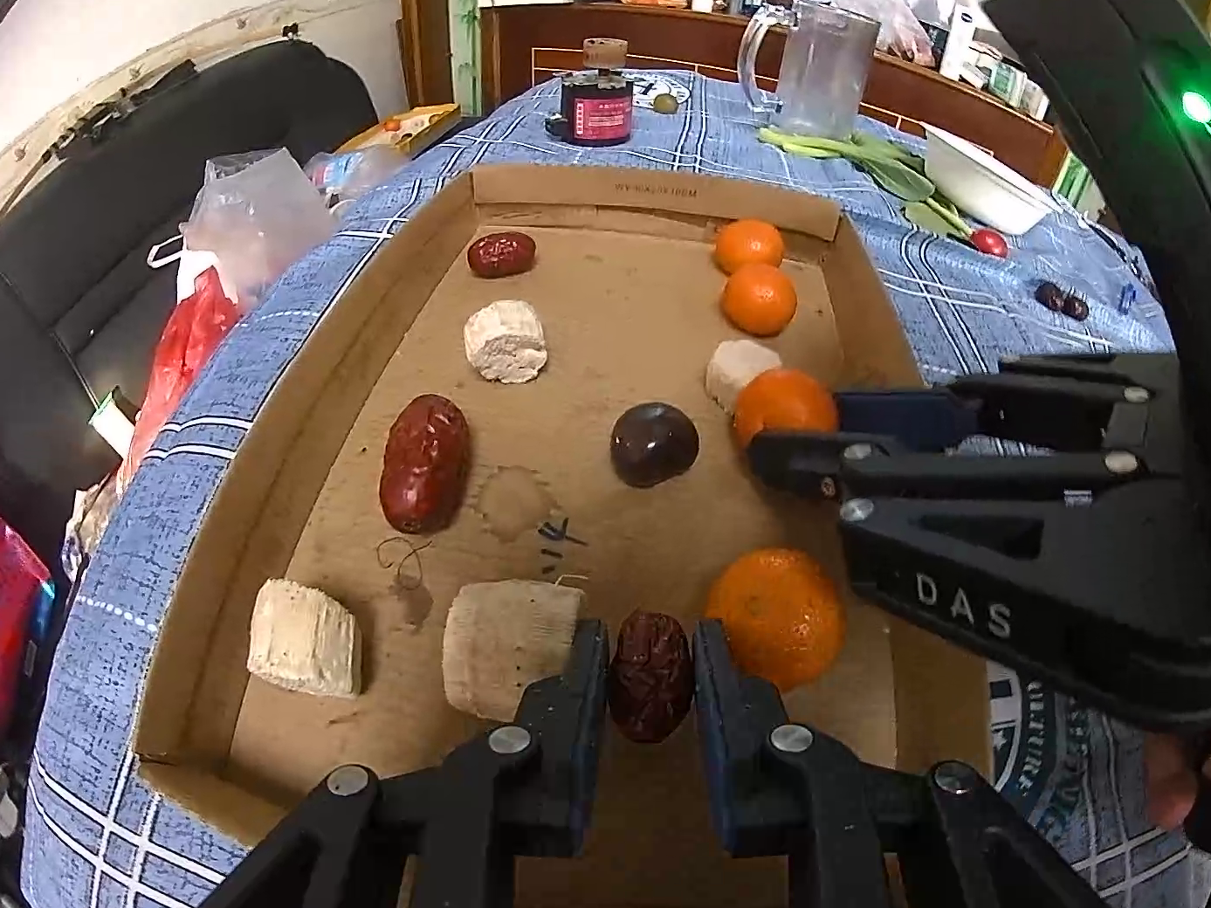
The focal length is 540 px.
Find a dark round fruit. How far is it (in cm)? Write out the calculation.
Location: (655, 444)
Opposite edges: (611, 459), (693, 425)
Apparent size = sqrt((693 - 611)**2 + (459 - 425)**2) = 89 px
Physical size ~ 2.8 cm
Distance = focal length * physical size / apparent size = 540 * 2.8 / 89 = 17.0 cm
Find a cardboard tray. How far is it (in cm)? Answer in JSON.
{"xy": [621, 286], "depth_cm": 23.6}
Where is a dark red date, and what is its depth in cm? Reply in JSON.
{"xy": [650, 669], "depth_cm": 11.2}
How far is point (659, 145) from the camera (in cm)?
36.7
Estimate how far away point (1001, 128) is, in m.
0.68
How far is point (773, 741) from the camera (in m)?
0.08
